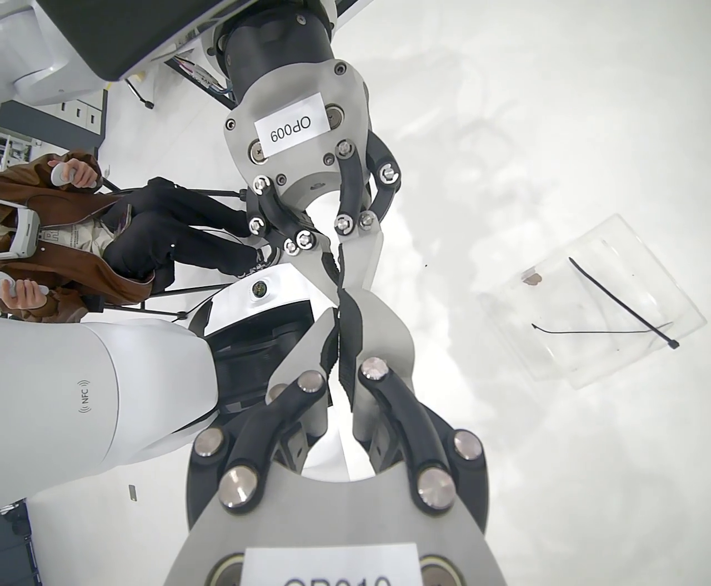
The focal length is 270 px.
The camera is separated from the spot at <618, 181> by 20.6 cm.
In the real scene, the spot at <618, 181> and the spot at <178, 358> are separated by 59.0 cm, point to point.
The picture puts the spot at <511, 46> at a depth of 24.9 cm.
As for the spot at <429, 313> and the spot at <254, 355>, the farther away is the spot at <254, 355>.
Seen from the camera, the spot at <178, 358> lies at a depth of 43.8 cm.
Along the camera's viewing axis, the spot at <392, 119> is 31.4 cm out.
